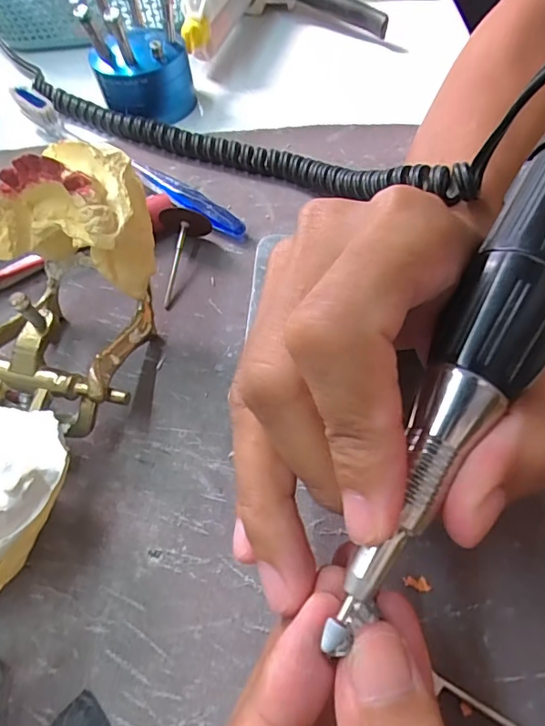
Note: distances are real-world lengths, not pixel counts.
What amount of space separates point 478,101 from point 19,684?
28.3cm

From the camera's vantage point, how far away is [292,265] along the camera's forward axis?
0.421 ft

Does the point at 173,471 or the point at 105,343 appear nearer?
the point at 173,471

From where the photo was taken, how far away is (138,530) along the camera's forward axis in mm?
187

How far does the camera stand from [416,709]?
0.10 meters

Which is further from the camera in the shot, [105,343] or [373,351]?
[105,343]

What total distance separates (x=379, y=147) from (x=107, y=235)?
0.18m

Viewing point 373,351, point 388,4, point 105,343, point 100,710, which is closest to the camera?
point 373,351

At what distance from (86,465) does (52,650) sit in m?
0.06

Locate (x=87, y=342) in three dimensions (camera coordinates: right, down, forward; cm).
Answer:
(-8.2, -1.0, 23.3)

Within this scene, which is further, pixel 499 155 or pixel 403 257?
pixel 499 155

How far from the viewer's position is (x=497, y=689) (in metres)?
0.15

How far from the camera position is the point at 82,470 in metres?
0.20

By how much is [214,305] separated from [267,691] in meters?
0.16

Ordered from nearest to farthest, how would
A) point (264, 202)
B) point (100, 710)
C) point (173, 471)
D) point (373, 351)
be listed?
1. point (373, 351)
2. point (100, 710)
3. point (173, 471)
4. point (264, 202)

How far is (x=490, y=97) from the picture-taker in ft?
0.74

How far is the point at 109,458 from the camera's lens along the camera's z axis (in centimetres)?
20.2

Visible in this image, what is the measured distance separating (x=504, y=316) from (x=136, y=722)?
15.2 centimetres

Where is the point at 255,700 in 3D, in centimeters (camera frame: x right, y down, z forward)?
(-0.3, 6.7, 10.9)

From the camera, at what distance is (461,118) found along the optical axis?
0.23m

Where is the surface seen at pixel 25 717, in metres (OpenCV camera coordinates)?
(-0.071, 0.102, 0.162)

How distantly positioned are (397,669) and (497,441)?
5.1 cm

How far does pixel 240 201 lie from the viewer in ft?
0.90
